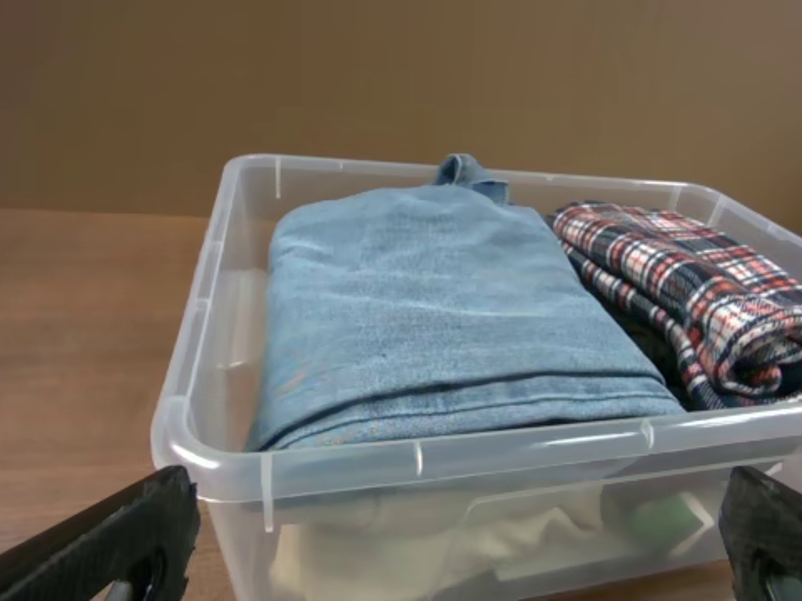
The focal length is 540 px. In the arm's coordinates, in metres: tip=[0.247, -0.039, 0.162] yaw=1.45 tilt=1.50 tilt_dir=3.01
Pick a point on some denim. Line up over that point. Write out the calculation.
Denim: at (441, 334)
Spot straight below the gripper: below the image
Gap right in the image ≈ -0.001 m
Gap up in the image ≈ 0.131 m
Image right, in the arm's axes = (cos(yaw), sin(yaw)) = (cos(1.45), sin(1.45)) = (0.121, 0.993)
Image up, in the arm's axes = (-sin(yaw), cos(yaw)) = (-0.993, 0.121)
Move = gap right · image right + gap up · image up = -0.001 · (0.121, 0.993) + 0.131 · (-0.993, 0.121) = (-0.130, 0.015) m
Target = tip + move = (0.247, -0.039) + (-0.130, 0.015) = (0.117, -0.024) m
Length of the move = √((-0.130)² + 0.015²) = 0.131 m
Already lined up (within 0.02 m)? 0.131 ≥ 0.02, so no
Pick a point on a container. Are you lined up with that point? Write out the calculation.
Container: at (513, 515)
Spot straight below the gripper: below the image
Gap right in the image ≈ 0.036 m
Gap up in the image ≈ 0.078 m
Image right, in the arm's axes = (cos(yaw), sin(yaw)) = (cos(1.45), sin(1.45)) = (0.121, 0.993)
Image up, in the arm's axes = (-sin(yaw), cos(yaw)) = (-0.993, 0.121)
Move = gap right · image right + gap up · image up = 0.036 · (0.121, 0.993) + 0.078 · (-0.993, 0.121) = (-0.073, 0.045) m
Target = tip + move = (0.247, -0.039) + (-0.073, 0.045) = (0.174, 0.006) m
Length of the move = √((-0.073)² + 0.045²) = 0.086 m
Lined up (within 0.02 m)? 0.086 ≥ 0.02, so no
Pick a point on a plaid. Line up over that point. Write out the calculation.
Plaid: at (769, 344)
Spot straight below the gripper: below the image
Gap right in the image ≈ 0.147 m
Gap up in the image ≈ 0.138 m
Image right, in the arm's axes = (cos(yaw), sin(yaw)) = (cos(1.45), sin(1.45)) = (0.121, 0.993)
Image up, in the arm's axes = (-sin(yaw), cos(yaw)) = (-0.993, 0.121)
Move = gap right · image right + gap up · image up = 0.147 · (0.121, 0.993) + 0.138 · (-0.993, 0.121) = (-0.119, 0.163) m
Target = tip + move = (0.247, -0.039) + (-0.119, 0.163) = (0.128, 0.124) m
Length of the move = √((-0.119)² + 0.163²) = 0.202 m
Already lined up (within 0.02 m)? 0.202 ≥ 0.02, so no
